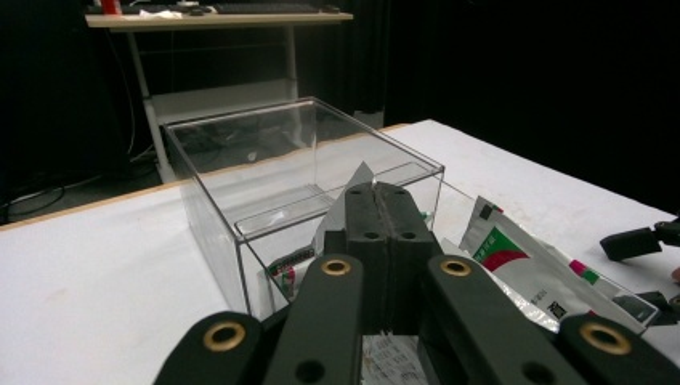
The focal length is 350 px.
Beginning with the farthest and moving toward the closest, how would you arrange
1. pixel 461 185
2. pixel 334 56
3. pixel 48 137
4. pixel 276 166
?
pixel 334 56, pixel 48 137, pixel 461 185, pixel 276 166

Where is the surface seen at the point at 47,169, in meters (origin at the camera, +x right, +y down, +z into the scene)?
(-1.255, -0.102, 1.478)

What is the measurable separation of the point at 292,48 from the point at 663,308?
1807 millimetres

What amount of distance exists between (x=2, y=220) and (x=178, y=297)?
1.55 m

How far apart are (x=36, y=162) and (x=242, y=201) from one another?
1603 mm

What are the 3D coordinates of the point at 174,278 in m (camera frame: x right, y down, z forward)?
(-0.144, 0.074, 0.299)

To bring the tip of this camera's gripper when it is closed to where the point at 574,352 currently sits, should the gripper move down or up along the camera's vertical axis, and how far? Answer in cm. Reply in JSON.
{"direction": "down", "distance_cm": 1.7}

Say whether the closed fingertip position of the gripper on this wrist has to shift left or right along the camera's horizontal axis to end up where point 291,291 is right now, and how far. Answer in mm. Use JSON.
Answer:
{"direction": "left", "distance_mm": 38}

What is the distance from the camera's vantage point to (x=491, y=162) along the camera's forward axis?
19.80 inches

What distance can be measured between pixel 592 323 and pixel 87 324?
0.32 m

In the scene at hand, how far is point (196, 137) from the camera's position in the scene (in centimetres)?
31.5

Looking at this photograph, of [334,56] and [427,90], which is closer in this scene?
[427,90]

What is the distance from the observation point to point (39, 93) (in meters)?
1.28

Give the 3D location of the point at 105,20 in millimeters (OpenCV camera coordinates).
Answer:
(-749, -551, 1099)

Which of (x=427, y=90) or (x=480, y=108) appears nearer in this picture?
(x=480, y=108)

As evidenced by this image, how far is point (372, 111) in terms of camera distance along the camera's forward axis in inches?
96.96

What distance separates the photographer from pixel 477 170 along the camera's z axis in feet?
1.58

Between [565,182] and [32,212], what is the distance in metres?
1.81

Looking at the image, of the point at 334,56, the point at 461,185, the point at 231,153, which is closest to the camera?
the point at 231,153

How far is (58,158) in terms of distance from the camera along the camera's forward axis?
4.734 ft

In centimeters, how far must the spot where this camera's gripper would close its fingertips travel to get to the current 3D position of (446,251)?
7.1

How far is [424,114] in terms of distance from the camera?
56.78 inches

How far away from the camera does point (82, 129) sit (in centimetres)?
135.4

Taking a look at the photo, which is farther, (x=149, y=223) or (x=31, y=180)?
(x=31, y=180)

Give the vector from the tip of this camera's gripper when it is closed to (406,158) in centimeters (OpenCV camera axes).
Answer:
(4.3, -3.5, 16.1)

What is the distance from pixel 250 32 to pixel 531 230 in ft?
5.60

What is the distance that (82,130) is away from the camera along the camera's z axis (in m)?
1.36
